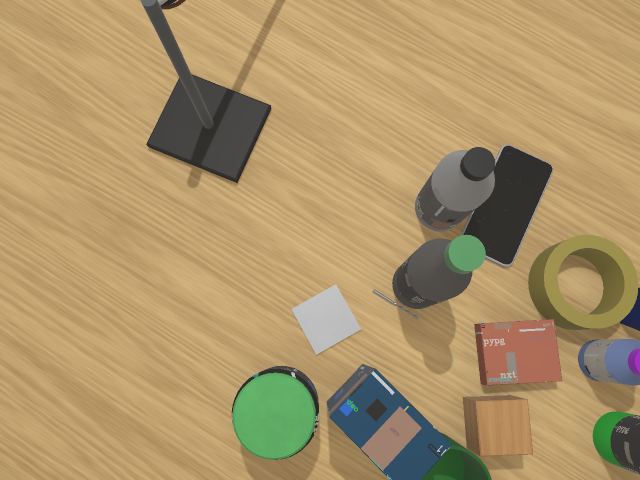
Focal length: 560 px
1. Which one is deeper in the image, the phone at [509, 204] or the box at [386, 426]? Use a full sentence.
Checking the box at [386, 426] against the phone at [509, 204], the farther from the camera turns out to be the phone.
2. Which one is deeper in the image, the bottle at [437, 271] or the surface at [116, 435]? Use a full sentence.
Checking the surface at [116, 435] against the bottle at [437, 271], the farther from the camera turns out to be the surface at [116, 435].
3. Which one is deeper in the image, the surface at [438, 167] or the surface at [528, 262]? Use a full sentence.
Checking the surface at [528, 262] against the surface at [438, 167], the farther from the camera turns out to be the surface at [528, 262].
4. Estimate the camera's range to the surface at [41, 256]. Use a full sentence.
The surface at [41, 256] appears at a camera distance of 27.0 inches.
5. Where along the depth axis is the surface at [152, 221], counting from the camera? Use a full sentence.
The range from the camera to the surface at [152, 221] is 27.3 inches.
